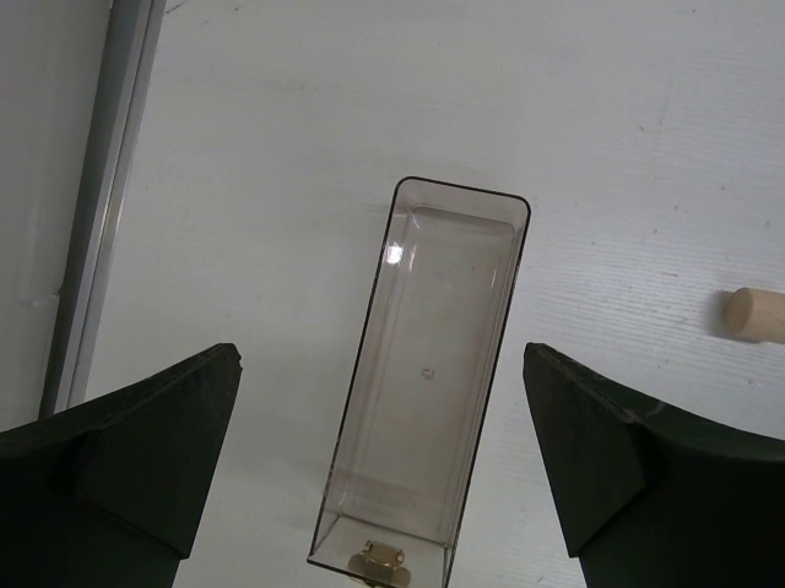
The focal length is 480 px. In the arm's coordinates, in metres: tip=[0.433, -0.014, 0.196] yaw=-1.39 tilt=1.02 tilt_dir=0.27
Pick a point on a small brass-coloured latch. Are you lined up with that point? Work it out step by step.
Small brass-coloured latch: pixel (380, 562)
Spot straight below the gripper: (424, 356)
Offset right in the image ≈ -0.025 m
Offset up in the image ≈ -0.124 m
Image right, in the arm's axes = (cos(yaw), sin(yaw)) = (cos(-1.39), sin(-1.39)) = (0.180, -0.984)
Image up, in the arm's axes = (-sin(yaw), cos(yaw)) = (0.984, 0.180)
Move = offset right · image right + offset up · image up = -0.025 · (0.180, -0.984) + (-0.124) · (0.984, 0.180) = (-0.127, 0.002) m
New position = tip + move = (0.433, -0.014) + (-0.127, 0.002) = (0.306, -0.012) m
Length of the move = √((-0.127)² + 0.002²) = 0.127 m
Lined up (within 0.02 m)? 0.127 ≥ 0.02, so no
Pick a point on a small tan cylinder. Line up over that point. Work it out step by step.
Small tan cylinder: pixel (753, 311)
Spot straight below the gripper: (424, 356)
Offset right in the image ≈ 0.193 m
Offset up in the image ≈ 0.024 m
Image right, in the arm's axes = (cos(yaw), sin(yaw)) = (cos(-1.39), sin(-1.39)) = (0.180, -0.984)
Image up, in the arm's axes = (-sin(yaw), cos(yaw)) = (0.984, 0.180)
Move = offset right · image right + offset up · image up = 0.193 · (0.180, -0.984) + 0.024 · (0.984, 0.180) = (0.058, -0.186) m
New position = tip + move = (0.433, -0.014) + (0.058, -0.186) = (0.491, -0.200) m
Length of the move = √(0.058² + (-0.186)²) = 0.195 m
Lined up before the move (within 0.02 m)? 0.195 ≥ 0.02, so no
